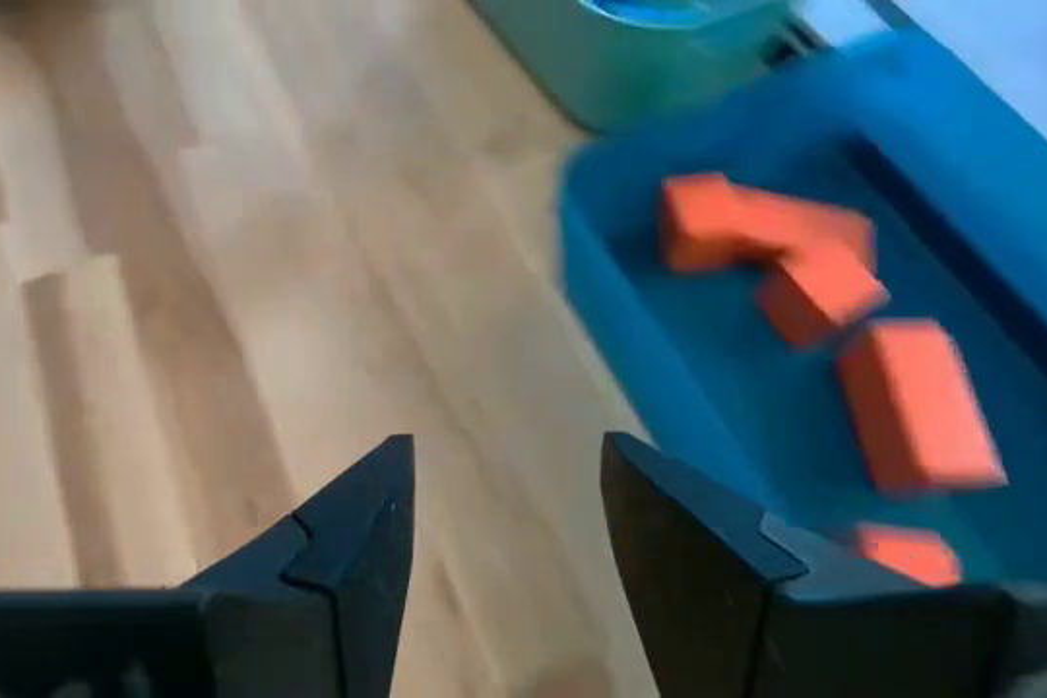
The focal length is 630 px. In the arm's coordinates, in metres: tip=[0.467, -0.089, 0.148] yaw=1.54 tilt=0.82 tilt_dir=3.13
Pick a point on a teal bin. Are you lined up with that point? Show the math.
Teal bin: pixel (631, 59)
Going straight down, the gripper lands at: (491, 572)
Error right in the image ≈ 0.063 m
Error up in the image ≈ 0.201 m
Image right, in the arm's axes = (cos(yaw), sin(yaw)) = (cos(1.54), sin(1.54)) = (0.031, 1.000)
Image up, in the arm's axes = (-sin(yaw), cos(yaw)) = (-1.000, 0.031)
Move = error right × image right + error up × image up = 0.063 × (0.031, 1.000) + 0.201 × (-1.000, 0.031) = (-0.199, 0.069) m
Target = tip + move = (0.467, -0.089) + (-0.199, 0.069) = (0.268, -0.020) m
Distance to move = √((-0.199)² + 0.069²) = 0.211 m
Lined up (within 0.02 m)? 0.211 ≥ 0.02, so no
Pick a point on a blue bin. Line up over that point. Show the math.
Blue bin: pixel (873, 132)
Going straight down, the gripper lands at: (491, 572)
Error right in the image ≈ 0.190 m
Error up in the image ≈ 0.200 m
Image right, in the arm's axes = (cos(yaw), sin(yaw)) = (cos(1.54), sin(1.54)) = (0.031, 1.000)
Image up, in the arm's axes = (-sin(yaw), cos(yaw)) = (-1.000, 0.031)
Move = error right × image right + error up × image up = 0.190 × (0.031, 1.000) + 0.200 × (-1.000, 0.031) = (-0.194, 0.196) m
Target = tip + move = (0.467, -0.089) + (-0.194, 0.196) = (0.273, 0.107) m
Distance to move = √((-0.194)² + 0.196²) = 0.276 m
Already lined up (within 0.02 m)? 0.276 ≥ 0.02, so no
